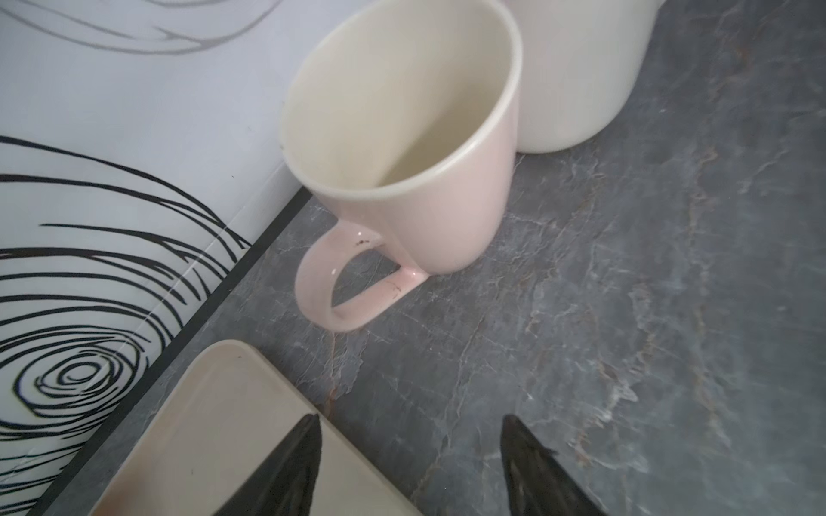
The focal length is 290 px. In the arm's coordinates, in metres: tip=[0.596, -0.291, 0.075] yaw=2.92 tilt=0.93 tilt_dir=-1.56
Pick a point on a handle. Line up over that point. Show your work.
Handle: at (348, 239)
Going straight down, the gripper lands at: (443, 420)
Gap right in the image ≈ -0.011 m
Gap up in the image ≈ 0.053 m
Image right, in the arm's axes = (cos(yaw), sin(yaw)) = (cos(2.92), sin(2.92)) = (-0.976, 0.220)
Image up, in the arm's axes = (-sin(yaw), cos(yaw)) = (-0.220, -0.976)
Move = gap right × image right + gap up × image up = -0.011 × (-0.976, 0.220) + 0.053 × (-0.220, -0.976) = (-0.001, -0.054) m
New position = tip + move = (0.596, -0.291) + (-0.001, -0.054) = (0.595, -0.345) m
Distance to move = √((-0.001)² + (-0.054)²) = 0.054 m
Already lined up (within 0.02 m)? 0.054 ≥ 0.02, so no
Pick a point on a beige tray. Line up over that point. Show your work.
Beige tray: at (233, 407)
Going straight down, the gripper lands at: (443, 420)
Gap right in the image ≈ -0.132 m
Gap up in the image ≈ 0.006 m
Image right, in the arm's axes = (cos(yaw), sin(yaw)) = (cos(2.92), sin(2.92)) = (-0.976, 0.220)
Image up, in the arm's axes = (-sin(yaw), cos(yaw)) = (-0.220, -0.976)
Move = gap right × image right + gap up × image up = -0.132 × (-0.976, 0.220) + 0.006 × (-0.220, -0.976) = (0.128, -0.035) m
New position = tip + move = (0.596, -0.291) + (0.128, -0.035) = (0.724, -0.326) m
Distance to move = √(0.128² + (-0.035)²) = 0.133 m
Already lined up (within 0.02 m)? 0.133 ≥ 0.02, so no
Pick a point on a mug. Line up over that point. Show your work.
Mug: at (400, 113)
Going straight down, the gripper lands at: (443, 420)
Gap right in the image ≈ 0.002 m
Gap up in the image ≈ 0.117 m
Image right, in the arm's axes = (cos(yaw), sin(yaw)) = (cos(2.92), sin(2.92)) = (-0.976, 0.220)
Image up, in the arm's axes = (-sin(yaw), cos(yaw)) = (-0.220, -0.976)
Move = gap right × image right + gap up × image up = 0.002 × (-0.976, 0.220) + 0.117 × (-0.220, -0.976) = (-0.028, -0.114) m
New position = tip + move = (0.596, -0.291) + (-0.028, -0.114) = (0.568, -0.405) m
Distance to move = √((-0.028)² + (-0.114)²) = 0.117 m
Already lined up (within 0.02 m)? 0.117 ≥ 0.02, so no
